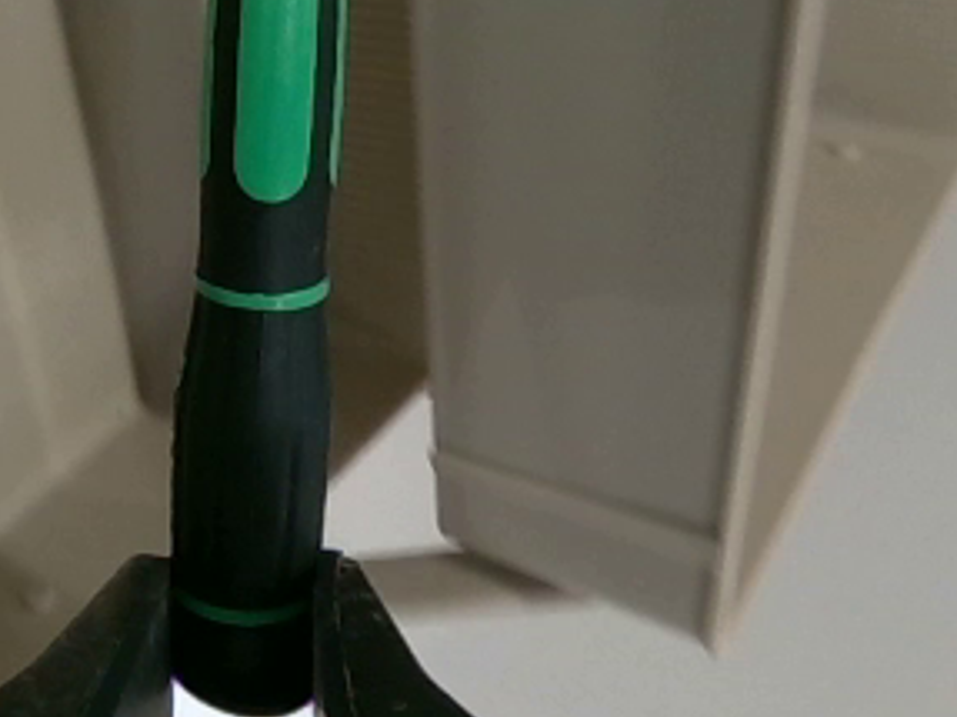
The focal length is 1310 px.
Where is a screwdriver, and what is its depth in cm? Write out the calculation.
Location: (271, 125)
Edge pixels: (205, 168), (335, 174)
Size in the image = √((335 − 205)² + (174 − 168)²) = 130 px
Physical size ≈ 1.2 cm
Distance from the camera = focal length × physical size ÷ size in the image = 1310 × 1.2 ÷ 130 = 12.1 cm
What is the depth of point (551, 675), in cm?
54.0
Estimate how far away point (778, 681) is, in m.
0.47
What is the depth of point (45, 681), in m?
0.10
